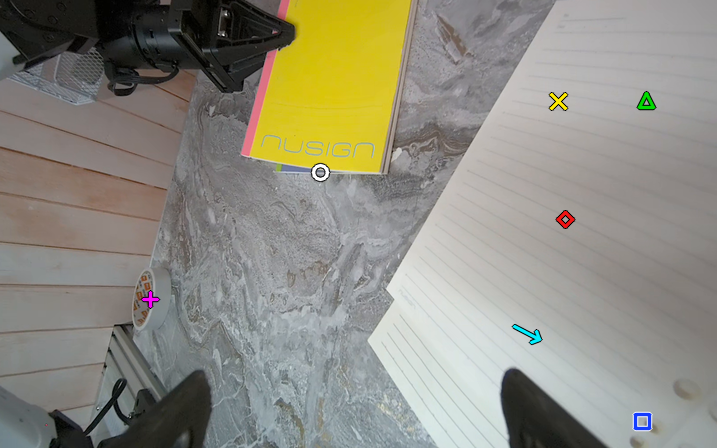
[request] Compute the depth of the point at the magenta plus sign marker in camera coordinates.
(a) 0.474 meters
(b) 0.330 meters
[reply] (a) 0.474 meters
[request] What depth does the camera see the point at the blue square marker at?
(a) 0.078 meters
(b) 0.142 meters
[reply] (b) 0.142 meters
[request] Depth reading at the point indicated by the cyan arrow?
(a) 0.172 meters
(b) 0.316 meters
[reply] (a) 0.172 meters
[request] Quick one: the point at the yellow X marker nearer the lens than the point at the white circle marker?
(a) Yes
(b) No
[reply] (a) Yes
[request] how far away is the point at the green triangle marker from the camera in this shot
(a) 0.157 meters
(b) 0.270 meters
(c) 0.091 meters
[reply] (a) 0.157 meters
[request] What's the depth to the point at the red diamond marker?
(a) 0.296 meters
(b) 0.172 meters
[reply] (b) 0.172 meters
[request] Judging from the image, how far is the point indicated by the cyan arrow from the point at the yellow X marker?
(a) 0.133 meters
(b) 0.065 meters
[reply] (a) 0.133 meters
